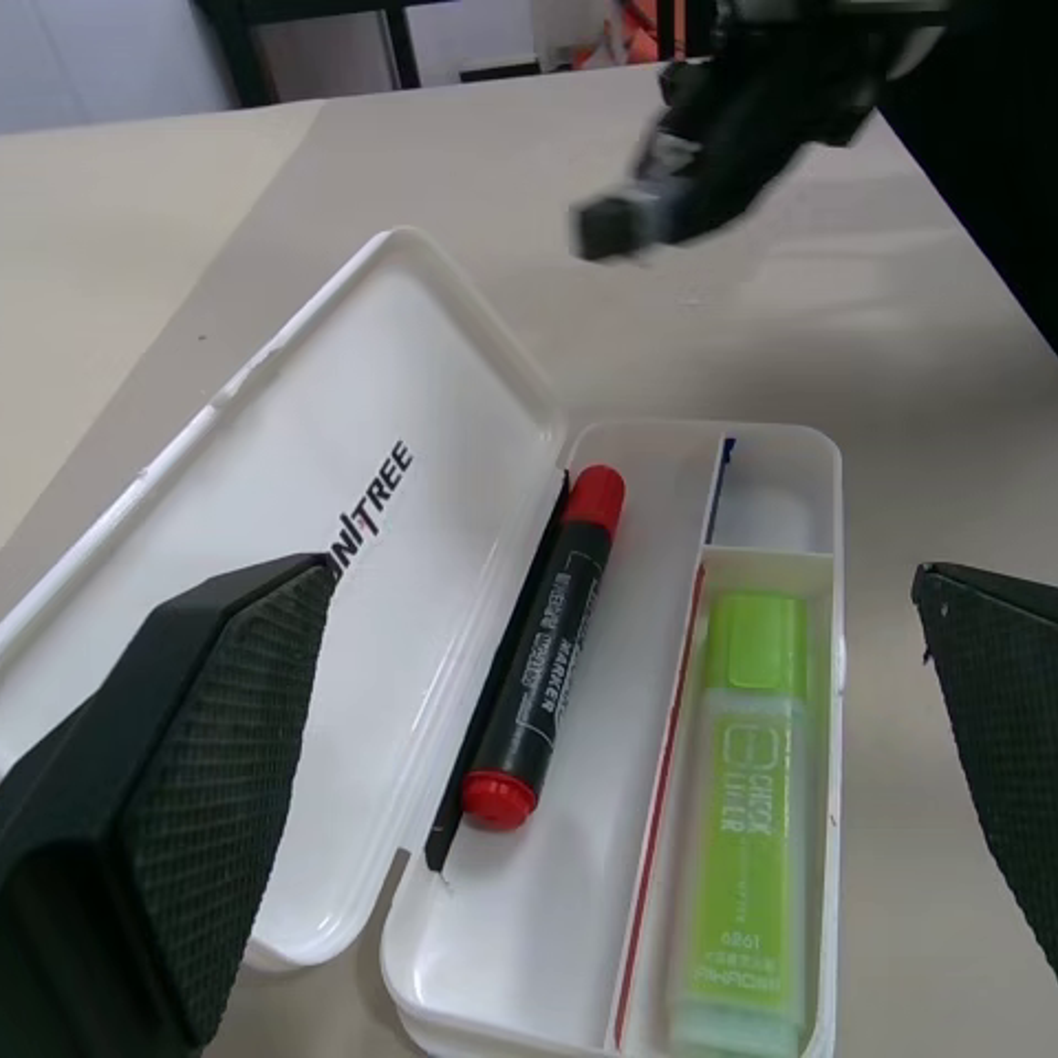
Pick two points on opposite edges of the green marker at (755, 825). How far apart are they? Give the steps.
True size ≈ 2.4 cm
Edge pixels: (695, 825), (803, 825)
Size in pixels = 803 - 695 = 108 px
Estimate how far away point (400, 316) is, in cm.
24.2
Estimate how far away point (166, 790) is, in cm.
6.2
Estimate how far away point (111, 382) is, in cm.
40.0
